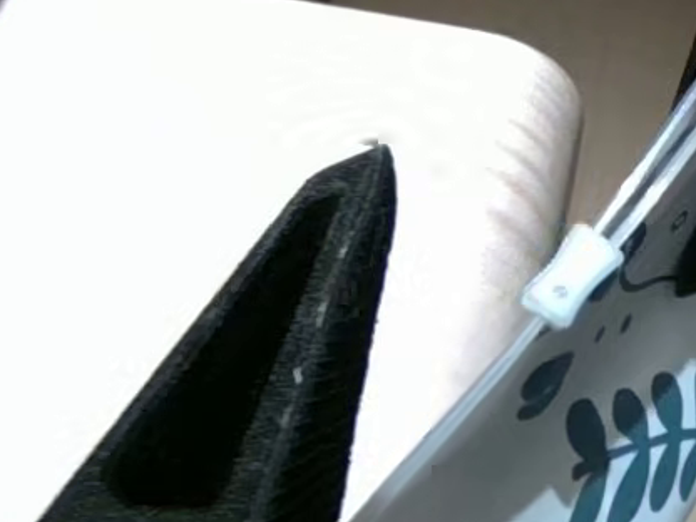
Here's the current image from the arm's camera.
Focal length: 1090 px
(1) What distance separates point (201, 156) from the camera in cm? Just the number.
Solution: 38
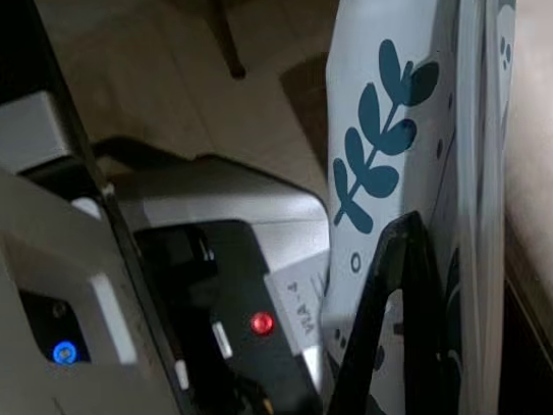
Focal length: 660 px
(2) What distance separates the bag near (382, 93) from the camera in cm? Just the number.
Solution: 13
